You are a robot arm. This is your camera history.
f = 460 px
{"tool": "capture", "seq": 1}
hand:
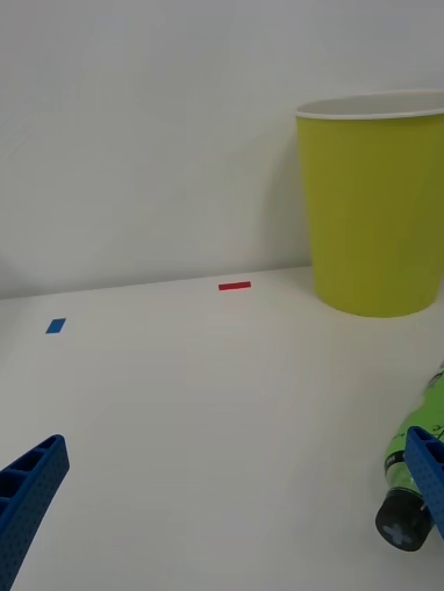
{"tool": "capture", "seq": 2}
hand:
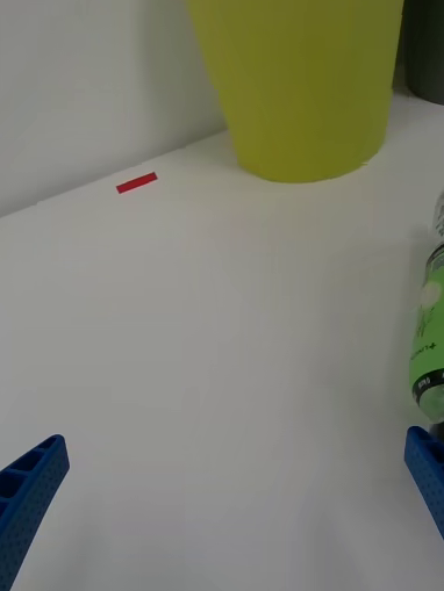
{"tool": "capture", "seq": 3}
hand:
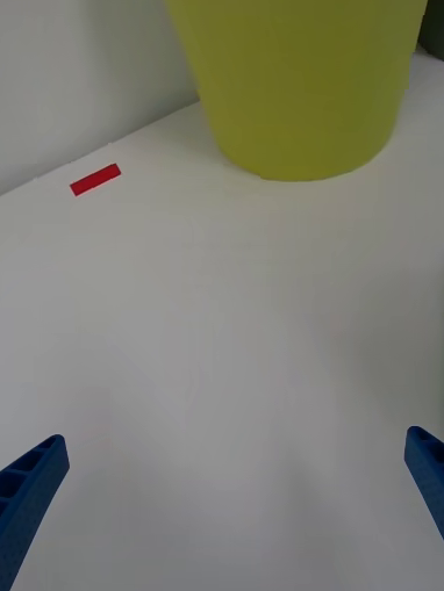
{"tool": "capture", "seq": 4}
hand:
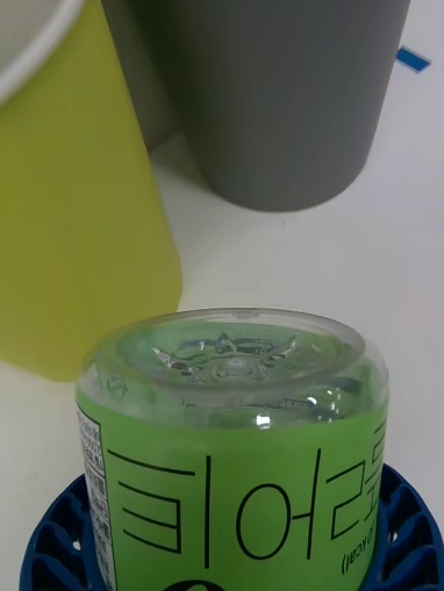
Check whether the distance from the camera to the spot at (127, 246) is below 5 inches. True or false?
False.

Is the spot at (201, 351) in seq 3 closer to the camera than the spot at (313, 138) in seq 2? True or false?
True.

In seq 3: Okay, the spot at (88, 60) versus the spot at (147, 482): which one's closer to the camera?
spot at (147, 482)

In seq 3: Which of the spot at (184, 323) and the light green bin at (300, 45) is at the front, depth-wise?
light green bin at (300, 45)

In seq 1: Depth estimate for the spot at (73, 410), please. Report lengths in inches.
17.9

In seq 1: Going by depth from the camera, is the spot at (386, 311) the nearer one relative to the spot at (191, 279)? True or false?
True.

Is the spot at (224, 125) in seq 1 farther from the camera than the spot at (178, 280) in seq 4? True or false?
True.

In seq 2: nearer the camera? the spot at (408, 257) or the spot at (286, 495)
spot at (286, 495)

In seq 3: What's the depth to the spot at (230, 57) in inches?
11.6

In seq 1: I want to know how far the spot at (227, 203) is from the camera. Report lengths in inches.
25.9

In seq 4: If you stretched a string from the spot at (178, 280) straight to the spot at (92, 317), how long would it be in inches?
3.9

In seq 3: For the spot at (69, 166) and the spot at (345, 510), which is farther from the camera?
spot at (69, 166)

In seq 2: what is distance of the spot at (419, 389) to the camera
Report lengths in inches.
9.2

